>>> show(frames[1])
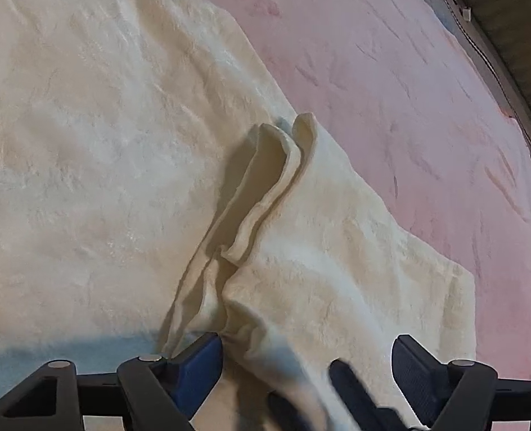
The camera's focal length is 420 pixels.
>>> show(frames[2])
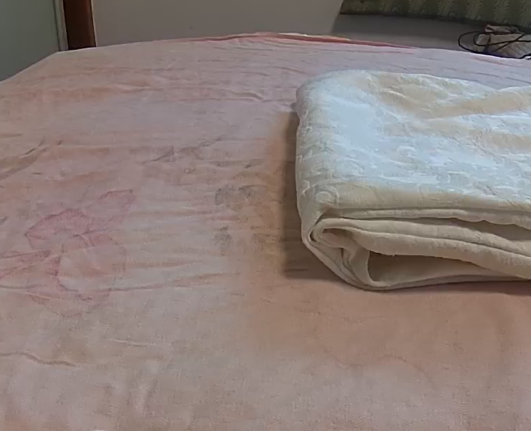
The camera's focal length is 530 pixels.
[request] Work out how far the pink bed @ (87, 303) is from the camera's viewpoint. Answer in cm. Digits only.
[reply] 19.5
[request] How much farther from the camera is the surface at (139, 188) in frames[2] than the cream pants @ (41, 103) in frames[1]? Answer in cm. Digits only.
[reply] 14.2
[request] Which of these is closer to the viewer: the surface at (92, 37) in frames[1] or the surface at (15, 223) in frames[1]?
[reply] surface at (15, 223) in frames[1]
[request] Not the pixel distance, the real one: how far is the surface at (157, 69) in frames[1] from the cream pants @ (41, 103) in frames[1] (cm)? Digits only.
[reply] 6.3
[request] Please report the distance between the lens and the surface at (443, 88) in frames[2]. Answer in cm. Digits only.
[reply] 34.4
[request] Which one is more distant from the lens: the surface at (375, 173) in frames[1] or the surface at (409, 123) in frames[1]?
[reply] surface at (409, 123) in frames[1]
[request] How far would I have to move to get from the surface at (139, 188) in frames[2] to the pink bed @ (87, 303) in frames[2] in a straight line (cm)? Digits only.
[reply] 9.8
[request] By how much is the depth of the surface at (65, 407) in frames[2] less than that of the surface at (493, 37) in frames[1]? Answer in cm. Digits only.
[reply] 120.5
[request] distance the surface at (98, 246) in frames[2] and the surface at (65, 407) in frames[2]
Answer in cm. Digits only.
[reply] 9.3
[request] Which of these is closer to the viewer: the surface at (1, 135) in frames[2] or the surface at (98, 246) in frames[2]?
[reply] surface at (98, 246) in frames[2]
